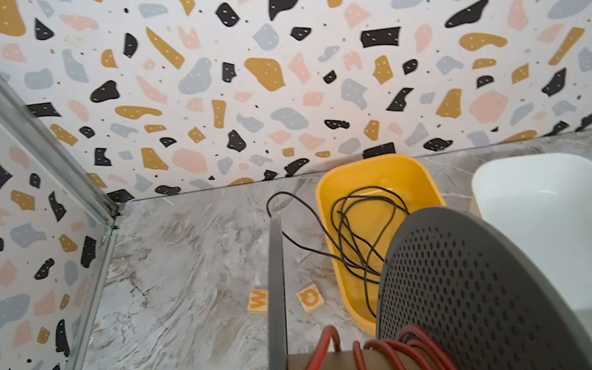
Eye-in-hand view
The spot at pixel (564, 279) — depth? It's roughly 0.440 m from the lens.
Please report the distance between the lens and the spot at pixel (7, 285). Roughly 0.457 m from the viewpoint.
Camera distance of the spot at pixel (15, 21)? Its depth is about 0.438 m.
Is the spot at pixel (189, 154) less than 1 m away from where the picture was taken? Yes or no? Yes
